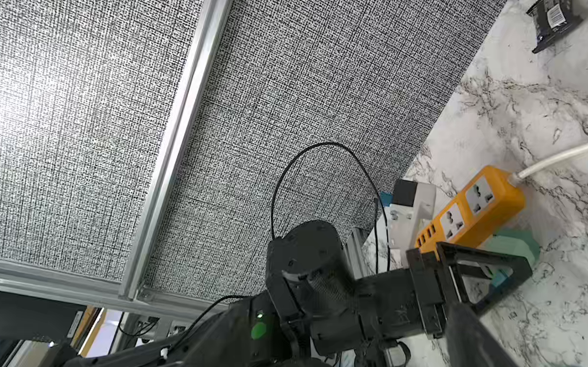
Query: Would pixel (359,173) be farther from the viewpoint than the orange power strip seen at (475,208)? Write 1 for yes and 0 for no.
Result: 1
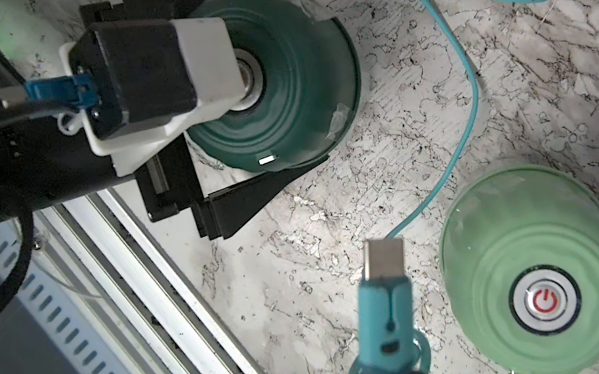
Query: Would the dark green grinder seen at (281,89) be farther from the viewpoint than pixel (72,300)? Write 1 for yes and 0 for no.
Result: 0
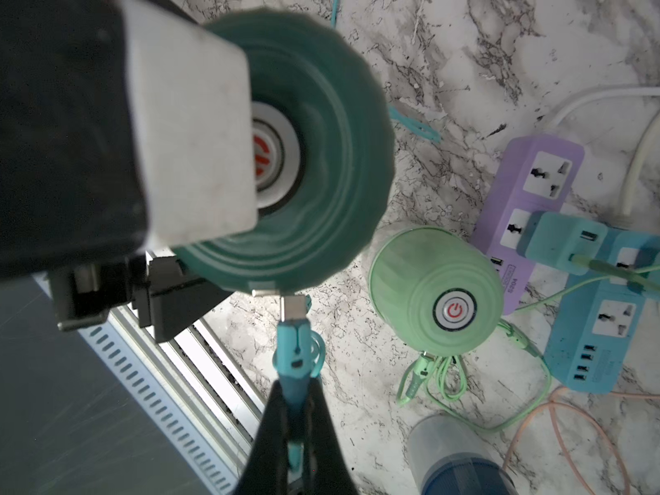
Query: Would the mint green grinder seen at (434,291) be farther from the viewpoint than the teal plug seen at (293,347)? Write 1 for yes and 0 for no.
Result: 1
